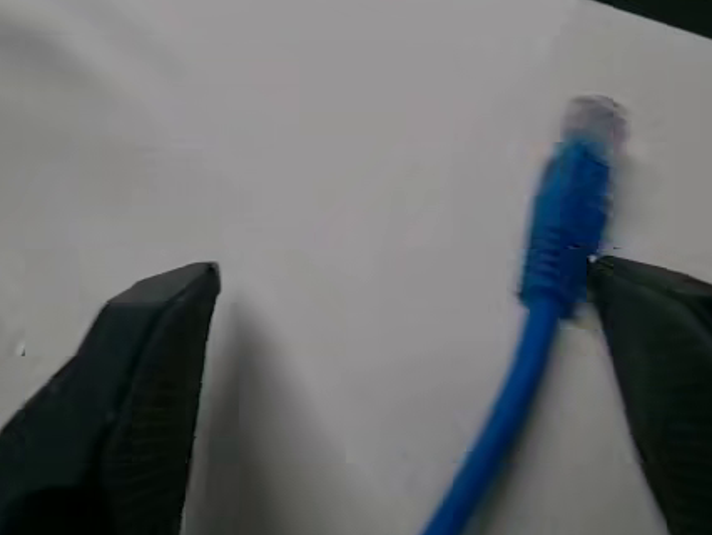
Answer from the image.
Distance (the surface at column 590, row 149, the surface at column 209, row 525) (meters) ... 0.095
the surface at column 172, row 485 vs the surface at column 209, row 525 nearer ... surface at column 172, row 485
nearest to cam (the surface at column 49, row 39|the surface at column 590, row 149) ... surface at column 590, row 149
